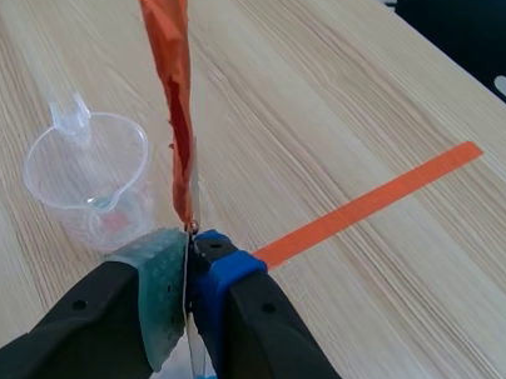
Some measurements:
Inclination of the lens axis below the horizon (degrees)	55
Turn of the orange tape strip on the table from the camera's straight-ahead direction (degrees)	62
